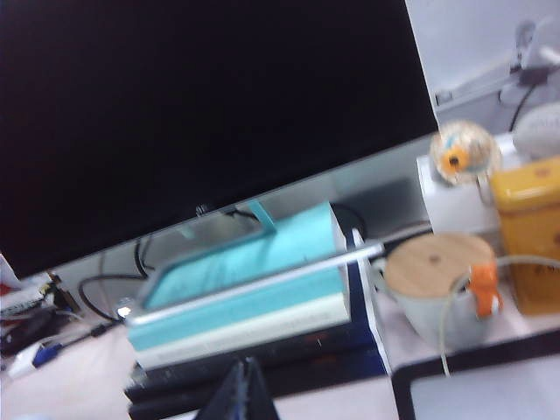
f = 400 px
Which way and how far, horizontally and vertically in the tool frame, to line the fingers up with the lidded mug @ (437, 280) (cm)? 14.5cm to the right, 16.6cm down.
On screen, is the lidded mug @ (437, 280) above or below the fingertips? Above.
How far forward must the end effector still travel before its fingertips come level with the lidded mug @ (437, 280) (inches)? 8.6in.
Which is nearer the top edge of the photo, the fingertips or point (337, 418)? The fingertips.
